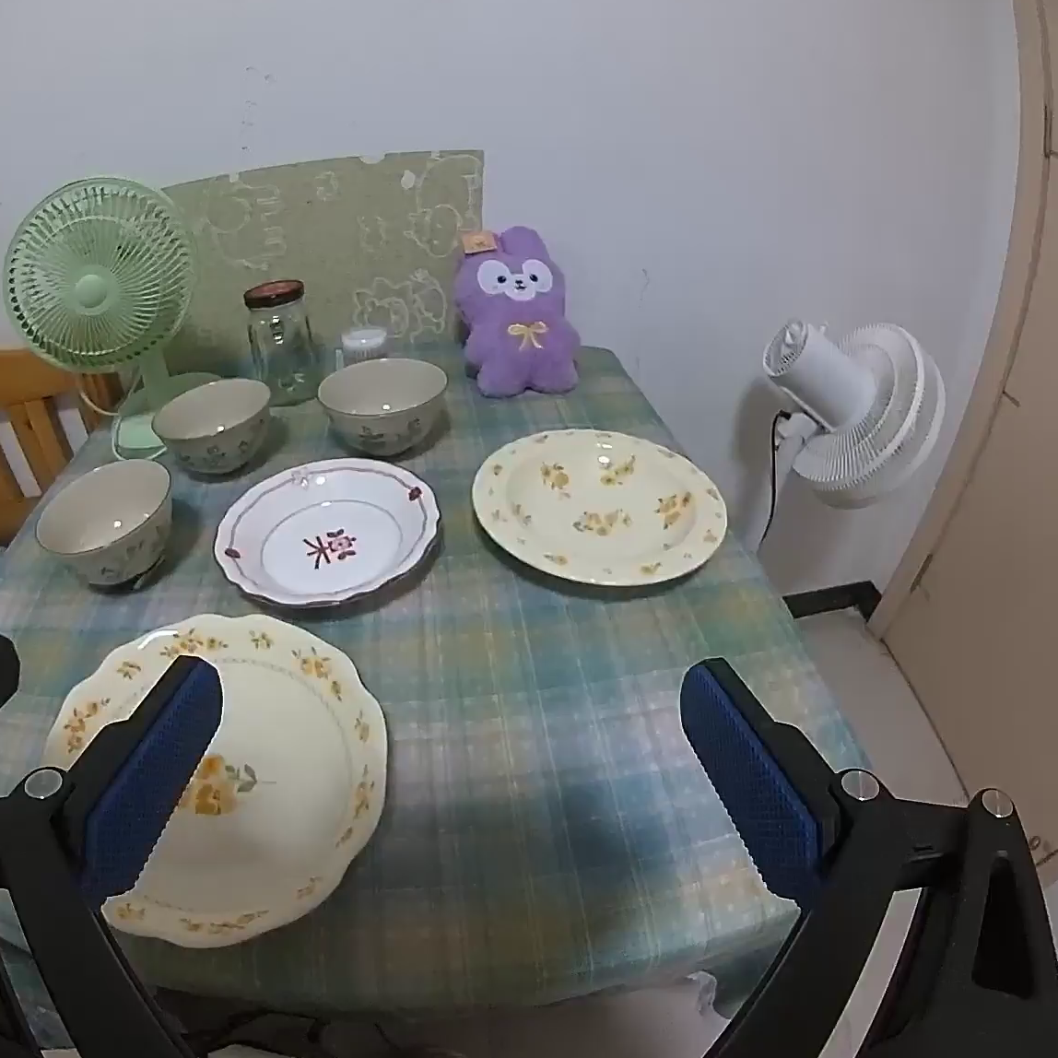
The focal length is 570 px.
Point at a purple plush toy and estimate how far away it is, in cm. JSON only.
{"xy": [511, 288], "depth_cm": 62.9}
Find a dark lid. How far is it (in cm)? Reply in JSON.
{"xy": [281, 292], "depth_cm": 58.9}
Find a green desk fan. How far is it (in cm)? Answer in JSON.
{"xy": [97, 271], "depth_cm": 44.1}
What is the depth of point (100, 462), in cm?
58.5
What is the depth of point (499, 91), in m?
0.57
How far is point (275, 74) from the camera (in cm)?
53.2
